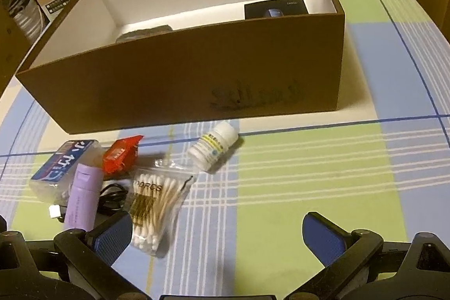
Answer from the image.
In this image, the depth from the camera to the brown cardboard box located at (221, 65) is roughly 25 centimetres.
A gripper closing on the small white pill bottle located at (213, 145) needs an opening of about 3 centimetres.
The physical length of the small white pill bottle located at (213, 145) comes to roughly 5 centimetres.
